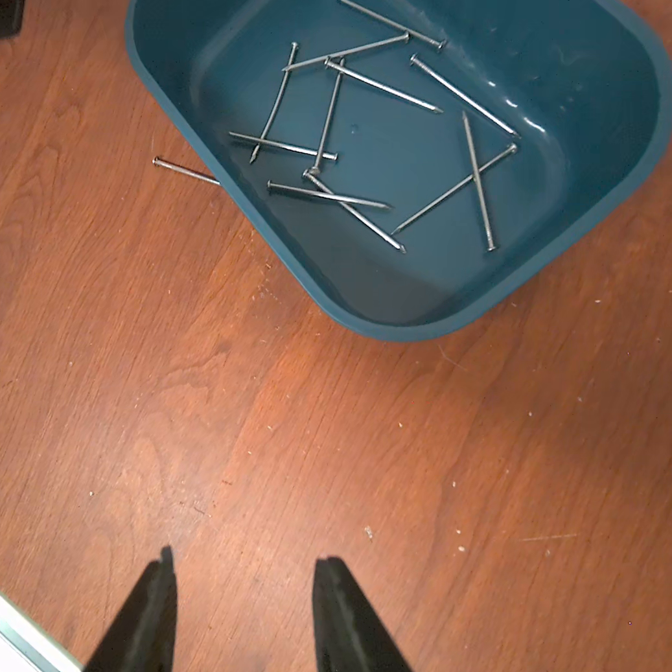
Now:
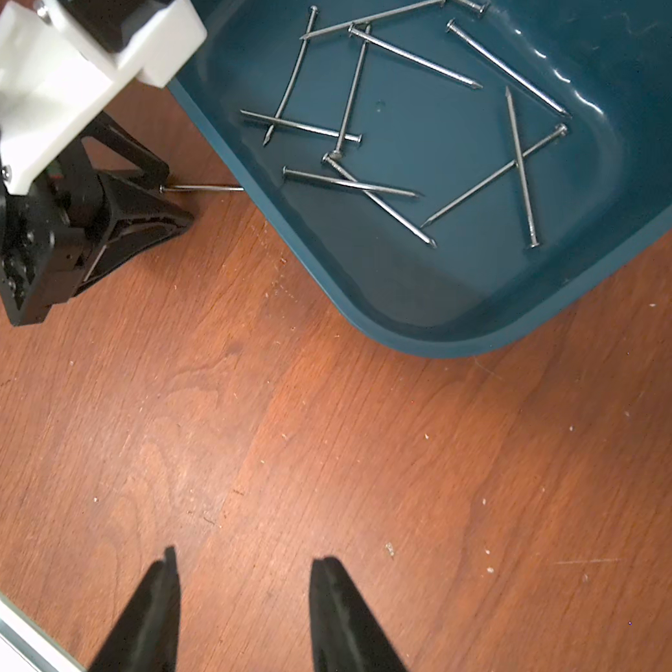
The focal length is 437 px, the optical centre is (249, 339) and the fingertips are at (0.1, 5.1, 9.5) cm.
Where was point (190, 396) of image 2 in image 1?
[182, 393]
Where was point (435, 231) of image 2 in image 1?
[404, 237]
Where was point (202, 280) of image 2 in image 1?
[194, 284]
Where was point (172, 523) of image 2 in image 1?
[164, 514]
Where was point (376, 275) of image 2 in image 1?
[352, 278]
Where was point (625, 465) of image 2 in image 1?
[579, 447]
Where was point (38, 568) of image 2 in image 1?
[34, 562]
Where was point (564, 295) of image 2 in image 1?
[512, 280]
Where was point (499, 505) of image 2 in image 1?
[468, 486]
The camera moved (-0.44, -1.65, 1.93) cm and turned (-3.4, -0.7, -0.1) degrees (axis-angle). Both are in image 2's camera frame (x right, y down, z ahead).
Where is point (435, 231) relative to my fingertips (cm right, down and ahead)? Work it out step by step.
Same point in image 1: (404, 237)
Lens distortion: small
With the camera's turn undone = (404, 237) rotated by (3.4, 0.7, 0.1) degrees = (413, 209)
Disparity in x = 413 − 435 = -22 px
Pixels from centre = 413 − 249 = 164 px
Depth = (focal length × move right − pixels from centre × move ahead) / disparity = (437 × (-0.44) − 164 × 1.93) / (-22) = (-192.28 − 316.52) / (-22) = -508.8 / (-22) = 23.1 cm
Right of the camera ≈ 9.9 cm
Down from the camera ≈ -5.4 cm
From the fingertips = (right, down, depth) − fingertips = (9.9, -5.4, 23.1) − (0.1, 5.1, 9.5) = (9.8, -10.5, 13.6) cm
Would closing now pinch that exact spot? no
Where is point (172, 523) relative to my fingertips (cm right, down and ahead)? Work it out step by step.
Same point in image 1: (164, 514)
Lens distortion: small
With the camera's turn undone = (164, 514) rotated by (3.4, 0.7, 0.1) degrees = (171, 484)
Disparity in y = 484 − 523 = -39 px
Pixels from centre = 484 − 339 = 145 px
Depth = (focal length × move down − pixels from centre × move ahead) / disparity = (437 × (-1.65) − 145 × 1.93) / (-39) = (-721.05 − 279.85) / (-39) = -1000.9 / (-39) = 25.7 cm
Right of the camera ≈ -4.5 cm
Down from the camera ≈ 10.1 cm
From the fingertips = (right, down, depth) − fingertips = (-4.5, 10.1, 25.7) − (0.1, 5.1, 9.5) = (-4.6, 5.0, 16.2) cm
Would closing now pinch that exact spot? no
